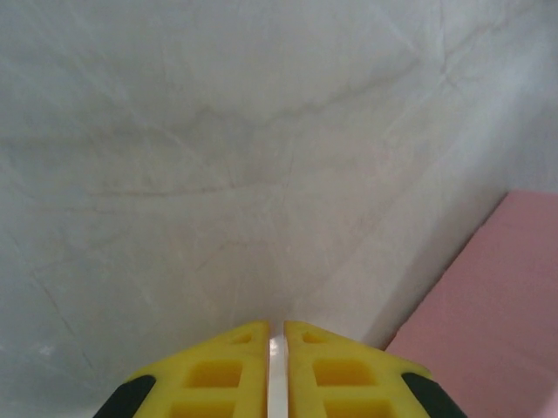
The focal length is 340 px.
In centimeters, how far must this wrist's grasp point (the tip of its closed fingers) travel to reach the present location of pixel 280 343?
0.7

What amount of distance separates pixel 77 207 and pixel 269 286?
50 mm

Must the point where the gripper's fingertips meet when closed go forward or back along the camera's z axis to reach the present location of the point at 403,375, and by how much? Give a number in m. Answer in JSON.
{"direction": "back", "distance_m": 0.031}

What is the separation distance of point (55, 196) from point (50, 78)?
23mm

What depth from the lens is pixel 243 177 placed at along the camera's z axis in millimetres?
84

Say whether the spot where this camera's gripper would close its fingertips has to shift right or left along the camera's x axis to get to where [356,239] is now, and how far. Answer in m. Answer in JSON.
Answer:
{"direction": "right", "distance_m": 0.023}

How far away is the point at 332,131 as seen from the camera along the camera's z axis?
0.293 ft

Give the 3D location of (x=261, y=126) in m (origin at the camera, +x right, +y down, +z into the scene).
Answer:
(-0.003, -0.020, 0.083)

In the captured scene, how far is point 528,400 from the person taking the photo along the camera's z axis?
76mm

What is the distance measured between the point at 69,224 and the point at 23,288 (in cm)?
1.7

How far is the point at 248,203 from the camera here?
8.6cm

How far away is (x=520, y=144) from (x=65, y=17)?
134mm

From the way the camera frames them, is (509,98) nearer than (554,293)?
No

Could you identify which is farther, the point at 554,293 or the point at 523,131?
the point at 523,131

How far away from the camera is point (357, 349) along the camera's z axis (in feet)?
0.236

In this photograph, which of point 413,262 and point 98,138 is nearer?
point 98,138

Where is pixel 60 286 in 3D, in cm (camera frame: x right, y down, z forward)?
(-4.7, 1.7, 7.5)

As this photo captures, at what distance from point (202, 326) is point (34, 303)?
38mm

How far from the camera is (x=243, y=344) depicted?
0.247ft

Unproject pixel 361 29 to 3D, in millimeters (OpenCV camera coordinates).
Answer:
(22, -46, 86)

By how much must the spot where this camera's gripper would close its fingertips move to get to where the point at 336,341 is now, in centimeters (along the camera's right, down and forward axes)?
(1.3, -0.6, -1.7)

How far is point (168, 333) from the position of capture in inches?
3.38

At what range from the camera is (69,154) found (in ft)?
0.229

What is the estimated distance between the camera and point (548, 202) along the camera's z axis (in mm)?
102

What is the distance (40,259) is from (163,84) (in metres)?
0.046
